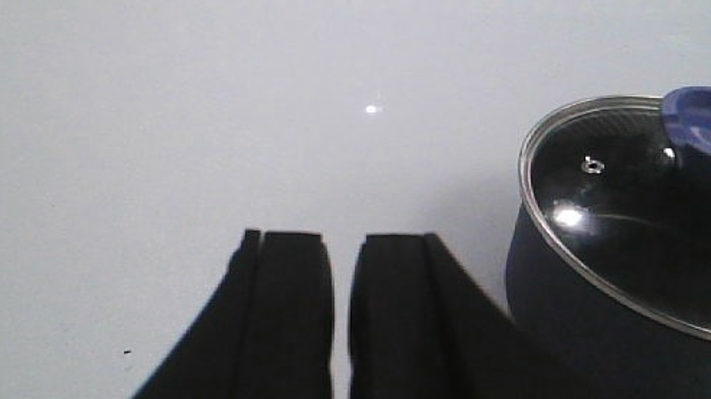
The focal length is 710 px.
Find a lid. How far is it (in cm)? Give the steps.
Pixel: (668, 198)
Edges: (662, 100), (662, 321)
Apparent span = 321 - 100 = 221 px
Actual span ≈ 10.5 cm
Distance from the camera = focal length * actual span / apparent span = 710 * 10.5 / 221 = 33.7 cm
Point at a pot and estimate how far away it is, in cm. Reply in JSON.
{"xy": [610, 183], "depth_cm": 35.1}
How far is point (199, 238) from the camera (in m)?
0.44
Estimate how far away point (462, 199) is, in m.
0.48
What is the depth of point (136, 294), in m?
0.40
